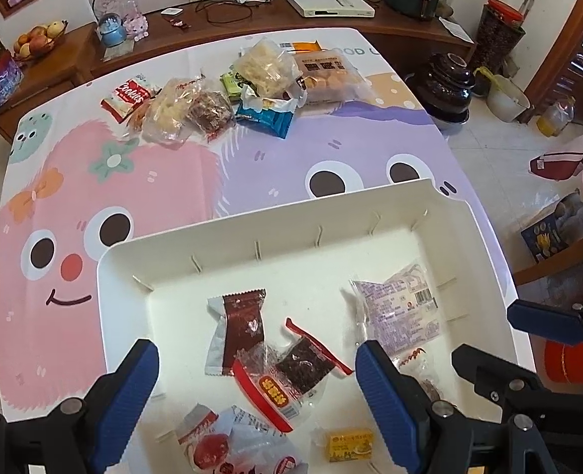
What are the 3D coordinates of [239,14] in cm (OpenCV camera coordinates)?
(-17.9, -92.6, 102.8)

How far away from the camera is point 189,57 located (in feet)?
1.428

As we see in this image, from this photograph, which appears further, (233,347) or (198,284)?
(198,284)

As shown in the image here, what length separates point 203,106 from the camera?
0.347 meters

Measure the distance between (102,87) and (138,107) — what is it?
135 mm

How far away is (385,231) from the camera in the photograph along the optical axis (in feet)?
1.042

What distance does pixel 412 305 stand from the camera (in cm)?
26.0

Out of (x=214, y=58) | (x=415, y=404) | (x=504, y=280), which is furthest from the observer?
(x=214, y=58)

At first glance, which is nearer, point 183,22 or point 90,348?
point 90,348

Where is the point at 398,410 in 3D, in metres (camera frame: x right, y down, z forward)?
(0.032, 0.049, 0.076)

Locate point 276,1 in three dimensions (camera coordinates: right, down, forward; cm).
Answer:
(-2.6, -106.3, 109.5)

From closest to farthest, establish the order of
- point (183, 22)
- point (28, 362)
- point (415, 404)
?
point (415, 404) < point (28, 362) < point (183, 22)

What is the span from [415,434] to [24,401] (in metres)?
0.400

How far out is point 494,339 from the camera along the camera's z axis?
8.71 inches

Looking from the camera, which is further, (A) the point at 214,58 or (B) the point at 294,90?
(A) the point at 214,58

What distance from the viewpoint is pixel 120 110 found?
0.373m

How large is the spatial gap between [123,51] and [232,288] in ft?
3.825

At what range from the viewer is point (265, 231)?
259mm

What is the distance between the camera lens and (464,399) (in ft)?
0.827

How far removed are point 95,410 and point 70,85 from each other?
3.882 feet

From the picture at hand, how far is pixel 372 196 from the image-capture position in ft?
0.826

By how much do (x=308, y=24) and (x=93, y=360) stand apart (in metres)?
1.259

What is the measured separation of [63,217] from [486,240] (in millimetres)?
530
